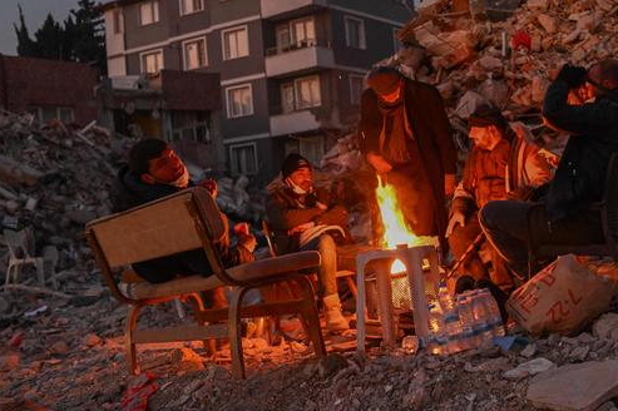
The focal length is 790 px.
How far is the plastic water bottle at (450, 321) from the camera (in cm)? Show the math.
Edges: (447, 289), (455, 353)
Physical size ≈ 35.0 cm
Apparent size = √((455 − 447)² + (353 − 289)²) = 64 px
Distance = focal length × physical size ÷ apparent size = 790 × 35.0 ÷ 64 = 432.0 cm
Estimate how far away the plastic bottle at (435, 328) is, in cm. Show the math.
Edges: (436, 301), (435, 355)
Physical size ≈ 30.0 cm
Apparent size = √((436 − 435)² + (355 − 301)²) = 54 px
Distance = focal length × physical size ÷ apparent size = 790 × 30.0 ÷ 54 = 438.9 cm
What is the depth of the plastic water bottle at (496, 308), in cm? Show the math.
Edges: (487, 287), (505, 333)
Physical size ≈ 27.6 cm
Apparent size = √((505 − 487)² + (333 − 287)²) = 49 px
Distance = focal length × physical size ÷ apparent size = 790 × 27.6 ÷ 49 = 445.0 cm
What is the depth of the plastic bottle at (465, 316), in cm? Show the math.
Edges: (464, 293), (467, 347)
Physical size ≈ 29.6 cm
Apparent size = √((467 − 464)² + (347 − 293)²) = 54 px
Distance = focal length × physical size ÷ apparent size = 790 × 29.6 ÷ 54 = 433.0 cm
